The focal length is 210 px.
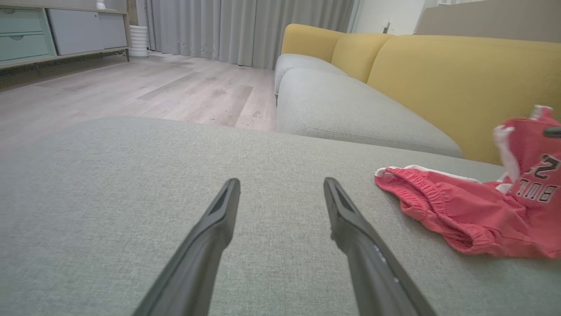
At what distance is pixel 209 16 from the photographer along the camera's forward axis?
3.082 meters

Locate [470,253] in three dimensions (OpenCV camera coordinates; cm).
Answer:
(18.3, 8.2, 19.9)

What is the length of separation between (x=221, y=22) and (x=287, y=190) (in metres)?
3.699

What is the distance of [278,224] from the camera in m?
0.210

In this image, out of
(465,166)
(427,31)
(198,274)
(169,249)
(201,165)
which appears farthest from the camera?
(427,31)

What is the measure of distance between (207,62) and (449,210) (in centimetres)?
347.8

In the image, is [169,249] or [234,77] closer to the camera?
[169,249]

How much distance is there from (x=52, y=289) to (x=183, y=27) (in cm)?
392.9

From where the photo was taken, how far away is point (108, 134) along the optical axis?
1.070ft

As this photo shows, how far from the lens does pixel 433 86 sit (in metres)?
0.889

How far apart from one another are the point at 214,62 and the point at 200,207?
3470 mm

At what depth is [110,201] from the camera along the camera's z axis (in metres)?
0.206

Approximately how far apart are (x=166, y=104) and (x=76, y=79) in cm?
87.7

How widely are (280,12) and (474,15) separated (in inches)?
105.99

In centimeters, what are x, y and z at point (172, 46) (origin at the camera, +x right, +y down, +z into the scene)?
(-166.5, -188.6, 325.3)

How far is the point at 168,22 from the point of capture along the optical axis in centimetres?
308.6

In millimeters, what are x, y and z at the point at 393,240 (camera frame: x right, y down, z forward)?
(113, 72, 212)

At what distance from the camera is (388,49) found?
1319 mm

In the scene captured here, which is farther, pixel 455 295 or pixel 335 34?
pixel 335 34

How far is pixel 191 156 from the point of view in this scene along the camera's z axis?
0.290 m

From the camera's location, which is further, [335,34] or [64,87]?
[335,34]

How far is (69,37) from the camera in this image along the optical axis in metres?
1.604

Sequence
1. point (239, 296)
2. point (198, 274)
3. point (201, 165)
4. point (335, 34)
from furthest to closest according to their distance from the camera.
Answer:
point (335, 34)
point (201, 165)
point (239, 296)
point (198, 274)
